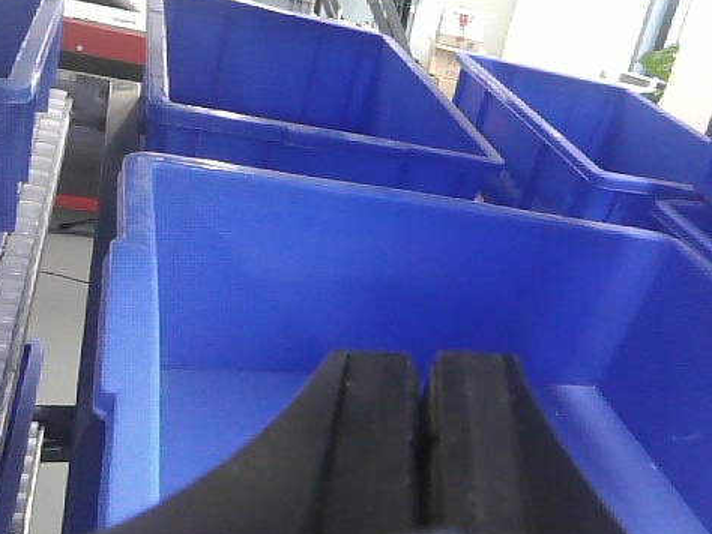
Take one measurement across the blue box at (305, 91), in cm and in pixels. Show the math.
Real span ≈ 33.2 cm
Edge pixels: (148, 65), (462, 117)
Span in pixels = sqrt((462 - 148)^2 + (117 - 65)^2) = 318 px
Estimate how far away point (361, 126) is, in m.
1.097
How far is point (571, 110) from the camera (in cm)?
115.5
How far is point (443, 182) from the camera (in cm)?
71.3
